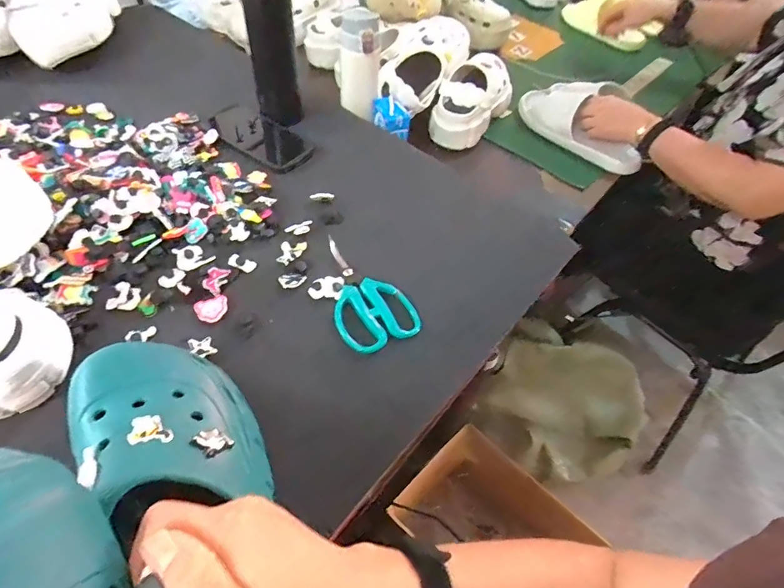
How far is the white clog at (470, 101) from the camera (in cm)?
89.4
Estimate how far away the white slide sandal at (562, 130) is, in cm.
88.5
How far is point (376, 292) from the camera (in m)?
0.483
